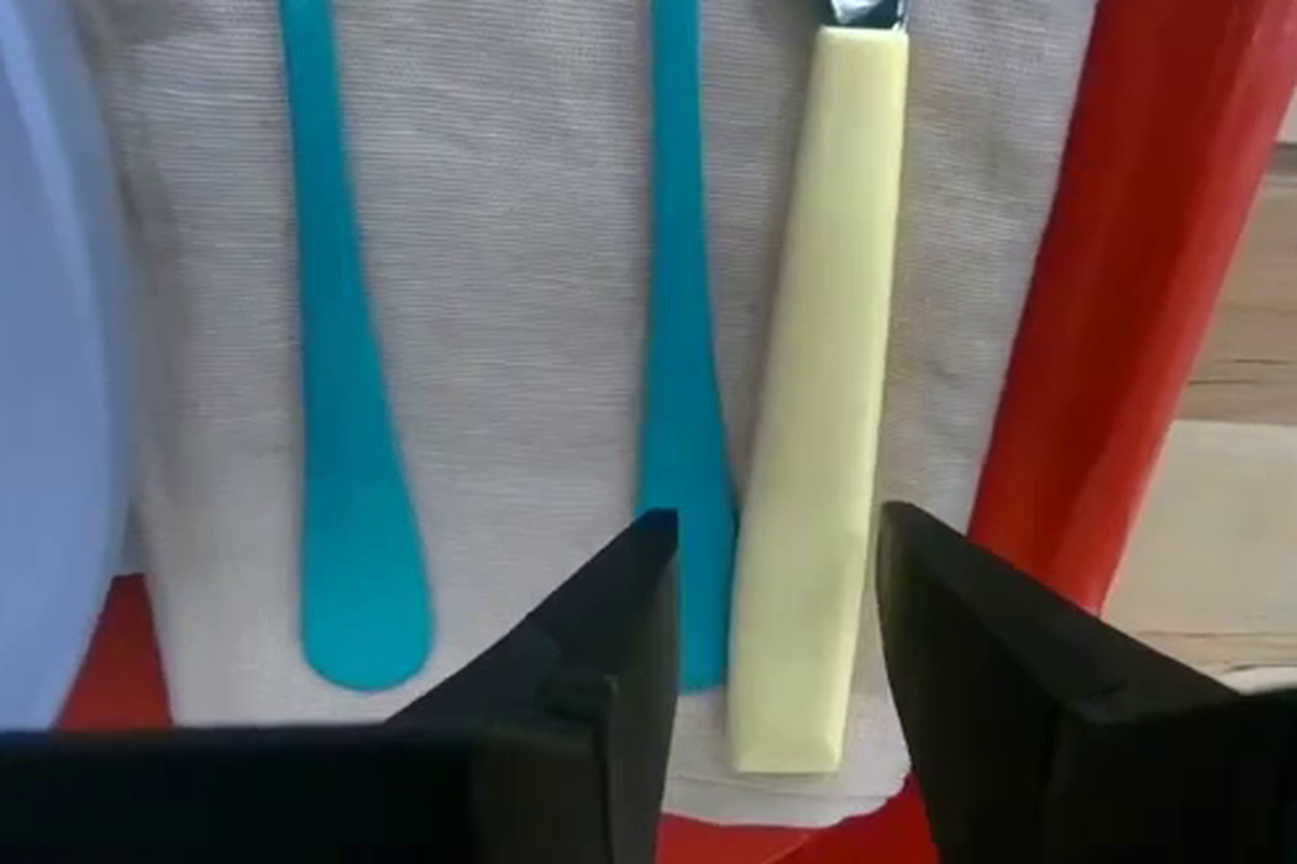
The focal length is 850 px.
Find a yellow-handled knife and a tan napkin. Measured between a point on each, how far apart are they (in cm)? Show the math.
Yellow-handled knife: pixel (823, 418), depth: about 11.3 cm
Tan napkin: pixel (505, 232), depth: about 10.7 cm
Offset in the image plane: about 4.7 cm
Depth offset = 11.3 - 10.7 = 0.6 cm
Straight-line distance = sqrt(offset in the image plane^2 + depth offset^2) = sqrt(4.7^2 + 0.6^2) = 4.7 cm
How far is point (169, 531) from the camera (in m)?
0.127
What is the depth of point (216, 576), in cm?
13.0
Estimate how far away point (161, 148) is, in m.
0.102
